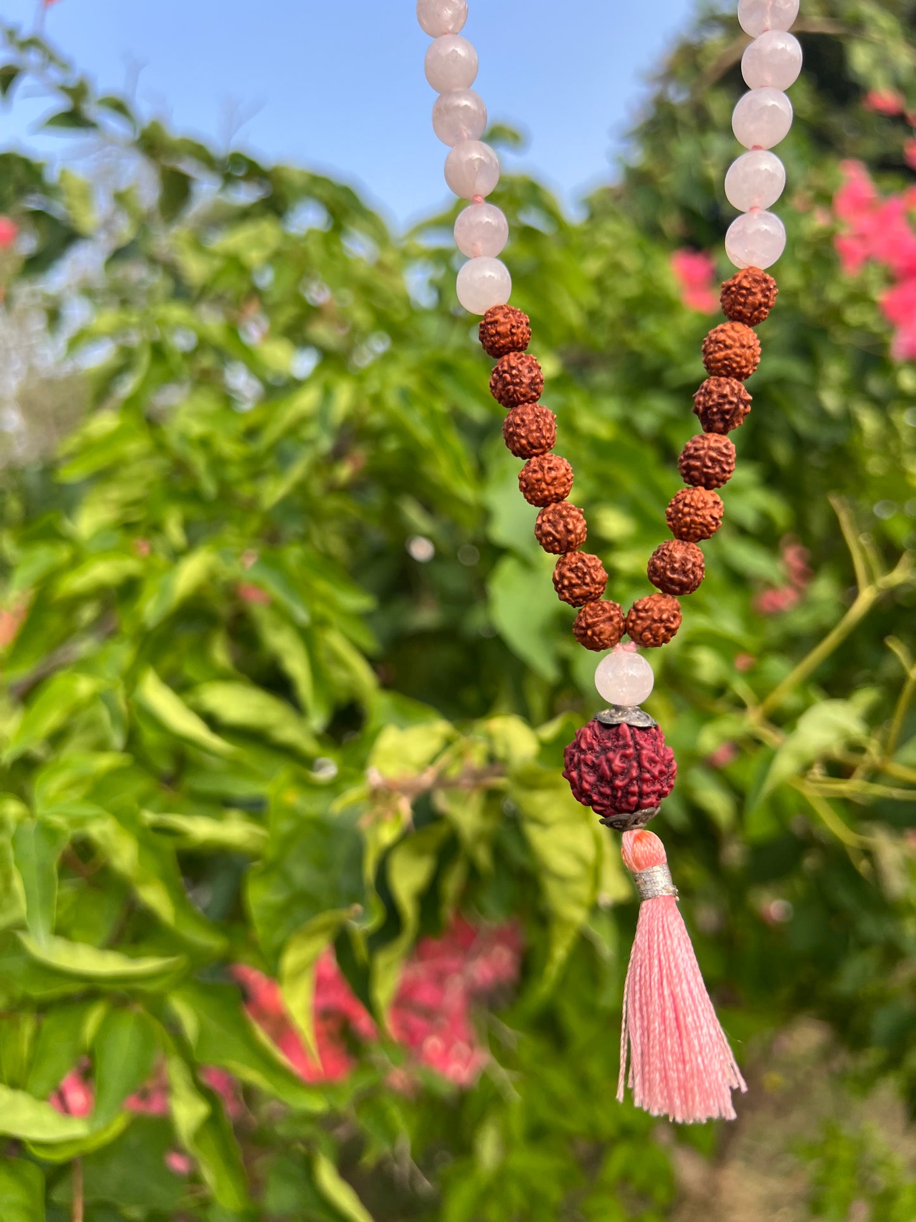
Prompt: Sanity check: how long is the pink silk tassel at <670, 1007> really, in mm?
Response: 44 mm

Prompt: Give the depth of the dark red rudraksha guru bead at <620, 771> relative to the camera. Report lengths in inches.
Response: 7.9 in

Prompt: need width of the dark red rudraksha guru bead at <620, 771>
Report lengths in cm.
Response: 1.6 cm

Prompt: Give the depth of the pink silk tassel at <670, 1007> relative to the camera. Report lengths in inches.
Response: 8.1 in

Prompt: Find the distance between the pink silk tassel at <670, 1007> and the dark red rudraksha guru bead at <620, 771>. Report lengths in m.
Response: 0.037 m

